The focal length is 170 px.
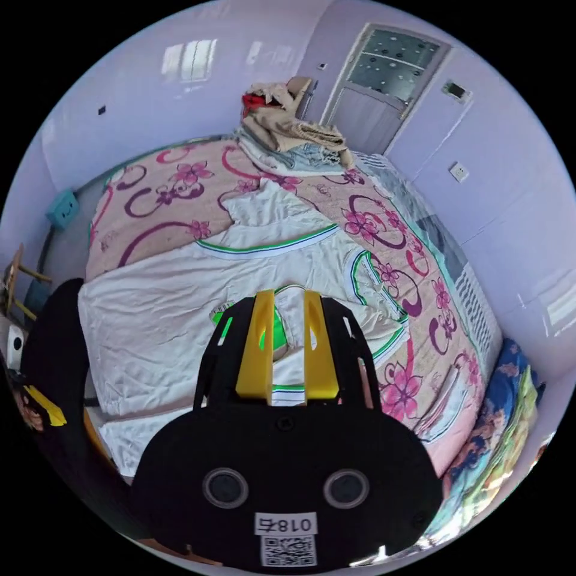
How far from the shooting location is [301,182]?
498mm

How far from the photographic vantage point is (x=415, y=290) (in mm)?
431

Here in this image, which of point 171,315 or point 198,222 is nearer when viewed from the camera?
point 171,315

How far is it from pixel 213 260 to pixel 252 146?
488 millimetres

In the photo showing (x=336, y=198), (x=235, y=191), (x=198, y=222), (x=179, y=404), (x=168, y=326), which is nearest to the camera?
(x=179, y=404)

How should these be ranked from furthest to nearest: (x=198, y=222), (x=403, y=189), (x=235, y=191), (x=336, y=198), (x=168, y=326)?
1. (x=403, y=189)
2. (x=336, y=198)
3. (x=235, y=191)
4. (x=198, y=222)
5. (x=168, y=326)

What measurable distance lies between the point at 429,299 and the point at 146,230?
829 millimetres

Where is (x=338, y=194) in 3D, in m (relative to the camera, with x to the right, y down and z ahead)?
(0.172, -0.348, 0.519)

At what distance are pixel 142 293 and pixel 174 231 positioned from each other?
0.516 ft

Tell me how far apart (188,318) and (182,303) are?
3.3cm

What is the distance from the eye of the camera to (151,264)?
0.277 metres

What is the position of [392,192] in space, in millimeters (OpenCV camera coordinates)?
(536, -527, 690)

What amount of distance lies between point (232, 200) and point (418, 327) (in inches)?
24.13

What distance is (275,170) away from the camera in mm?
451

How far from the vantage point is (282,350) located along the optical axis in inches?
11.51

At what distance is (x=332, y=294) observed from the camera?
35.8cm

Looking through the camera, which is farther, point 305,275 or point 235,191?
point 235,191

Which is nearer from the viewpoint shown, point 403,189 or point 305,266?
point 305,266

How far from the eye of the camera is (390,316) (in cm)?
37.3

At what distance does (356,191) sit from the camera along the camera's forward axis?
1.855ft

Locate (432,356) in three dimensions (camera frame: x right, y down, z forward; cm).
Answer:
(41.5, 18.1, 36.1)

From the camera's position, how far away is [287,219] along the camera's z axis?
40.7 centimetres

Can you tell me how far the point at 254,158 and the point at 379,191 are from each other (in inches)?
22.32
